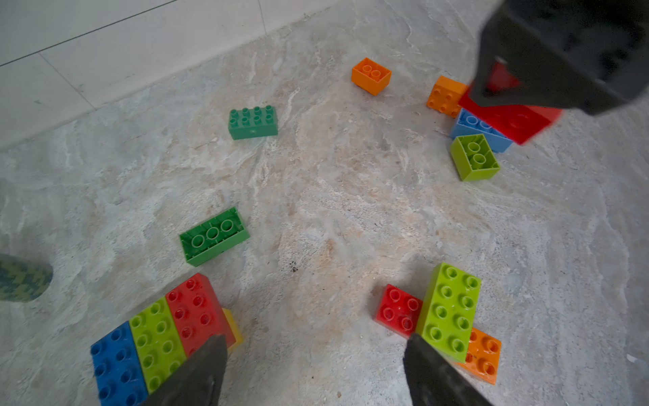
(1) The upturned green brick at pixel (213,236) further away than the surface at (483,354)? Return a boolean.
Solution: True
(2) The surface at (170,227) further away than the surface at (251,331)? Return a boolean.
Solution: True
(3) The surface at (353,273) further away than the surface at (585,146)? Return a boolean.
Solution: False
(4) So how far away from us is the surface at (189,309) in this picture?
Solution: Roughly 7.4 inches.
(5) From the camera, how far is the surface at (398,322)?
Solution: Roughly 7.5 inches.
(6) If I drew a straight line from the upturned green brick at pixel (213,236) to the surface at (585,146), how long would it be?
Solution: Roughly 17.4 inches.
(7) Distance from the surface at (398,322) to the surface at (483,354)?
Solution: Roughly 2.6 inches.
